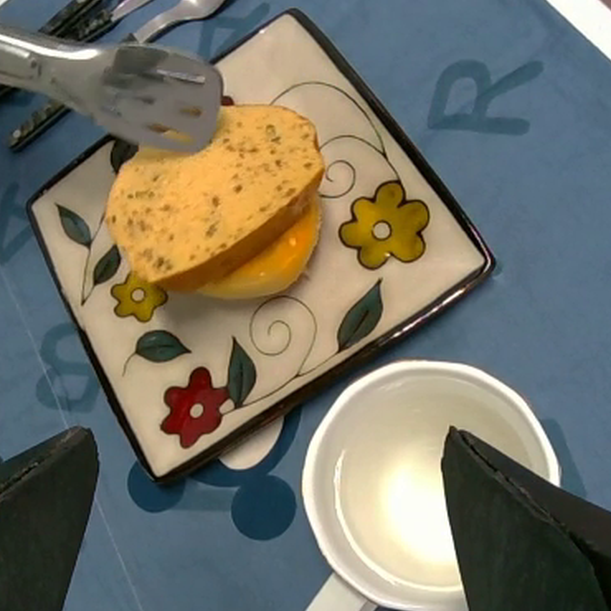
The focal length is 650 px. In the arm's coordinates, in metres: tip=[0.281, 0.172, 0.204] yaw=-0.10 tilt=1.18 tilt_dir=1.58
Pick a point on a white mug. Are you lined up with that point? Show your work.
White mug: at (374, 499)
Going straight down, the gripper lands at: (338, 485)
Gap right in the image ~ 0.010 m
Gap up in the image ~ -0.004 m
Image right, in the arm's axes = (cos(yaw), sin(yaw)) = (cos(-0.10), sin(-0.10)) = (0.995, -0.100)
Image up, in the arm's axes = (-sin(yaw), cos(yaw)) = (0.100, 0.995)
Move = gap right * image right + gap up * image up = 0.010 * (0.995, -0.100) + (-0.004) * (0.100, 0.995) = (0.010, -0.005) m
Target = tip + move = (0.281, 0.172) + (0.010, -0.005) = (0.291, 0.167) m
Distance to move = sqrt(0.010**2 + (-0.005)**2) = 0.011 m
Lined up (within 0.02 m)? 0.011 < 0.02, so yes
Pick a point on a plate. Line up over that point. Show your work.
Plate: at (198, 370)
Going straight down, the gripper lands at: (338, 485)
Gap right in the image ~ -0.096 m
Gap up in the image ~ 0.074 m
Image right, in the arm's axes = (cos(yaw), sin(yaw)) = (cos(-0.10), sin(-0.10)) = (0.995, -0.100)
Image up, in the arm's axes = (-sin(yaw), cos(yaw)) = (0.100, 0.995)
Move = gap right * image right + gap up * image up = -0.096 * (0.995, -0.100) + 0.074 * (0.100, 0.995) = (-0.088, 0.083) m
Target = tip + move = (0.281, 0.172) + (-0.088, 0.083) = (0.193, 0.255) m
Distance to move = sqrt((-0.088)**2 + 0.083**2) = 0.121 m
Already lined up (within 0.02 m)? 0.121 >= 0.02, so no
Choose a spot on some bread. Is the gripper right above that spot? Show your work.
Bread: at (187, 215)
Going straight down, the gripper lands at: (338, 485)
Gap right in the image ~ -0.079 m
Gap up in the image ~ 0.132 m
Image right, in the arm's axes = (cos(yaw), sin(yaw)) = (cos(-0.10), sin(-0.10)) = (0.995, -0.100)
Image up, in the arm's axes = (-sin(yaw), cos(yaw)) = (0.100, 0.995)
Move = gap right * image right + gap up * image up = -0.079 * (0.995, -0.100) + 0.132 * (0.100, 0.995) = (-0.065, 0.139) m
Target = tip + move = (0.281, 0.172) + (-0.065, 0.139) = (0.216, 0.311) m
Distance to move = sqrt((-0.065)**2 + 0.139**2) = 0.153 m
Lined up (within 0.02 m)? 0.153 >= 0.02, so no
